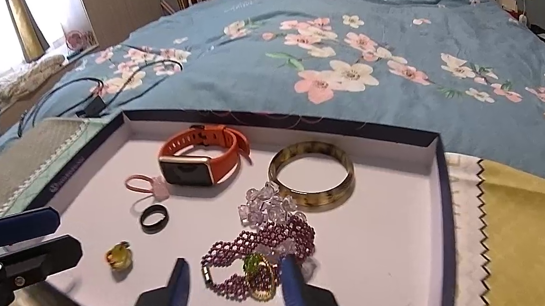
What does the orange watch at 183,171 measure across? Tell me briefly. The orange watch at 183,171 has a width of 2.9 in.
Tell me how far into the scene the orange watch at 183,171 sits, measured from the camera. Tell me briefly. Seen from the camera, the orange watch at 183,171 lies at a depth of 9.0 in.
